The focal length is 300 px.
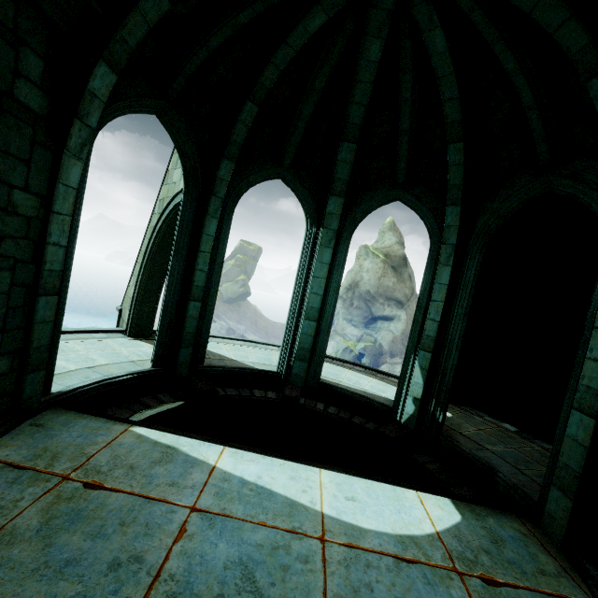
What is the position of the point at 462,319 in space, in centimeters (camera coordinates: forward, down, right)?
(695, 47, 379)

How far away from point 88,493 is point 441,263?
7619 millimetres

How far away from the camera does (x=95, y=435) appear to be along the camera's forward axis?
4578 millimetres

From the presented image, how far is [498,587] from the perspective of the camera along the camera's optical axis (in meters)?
3.44

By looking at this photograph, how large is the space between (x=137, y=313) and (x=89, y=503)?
705 centimetres

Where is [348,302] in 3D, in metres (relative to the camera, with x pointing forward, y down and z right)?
(54.00, 0.59, 8.86)

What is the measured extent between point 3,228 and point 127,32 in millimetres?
3204

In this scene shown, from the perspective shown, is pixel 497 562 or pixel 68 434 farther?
pixel 68 434

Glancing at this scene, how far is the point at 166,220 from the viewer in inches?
333

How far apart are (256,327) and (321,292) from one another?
218 feet

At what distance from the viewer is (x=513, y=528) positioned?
4.50m

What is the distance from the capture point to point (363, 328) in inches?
2004

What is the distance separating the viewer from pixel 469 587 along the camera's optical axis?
11.0ft

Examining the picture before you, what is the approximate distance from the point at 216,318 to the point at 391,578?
6603 cm

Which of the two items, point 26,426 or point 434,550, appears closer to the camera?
point 434,550

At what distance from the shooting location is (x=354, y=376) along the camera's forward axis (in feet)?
35.3

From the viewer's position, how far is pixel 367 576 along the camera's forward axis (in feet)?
10.6

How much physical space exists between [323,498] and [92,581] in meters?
2.74

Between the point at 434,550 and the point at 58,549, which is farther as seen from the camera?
the point at 434,550

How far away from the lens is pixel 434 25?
16.3 feet

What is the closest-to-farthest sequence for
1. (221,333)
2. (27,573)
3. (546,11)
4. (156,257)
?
1. (27,573)
2. (546,11)
3. (156,257)
4. (221,333)

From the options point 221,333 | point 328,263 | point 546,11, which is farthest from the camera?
point 221,333

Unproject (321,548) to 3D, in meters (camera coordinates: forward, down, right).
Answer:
(3.46, 2.88, 0.26)
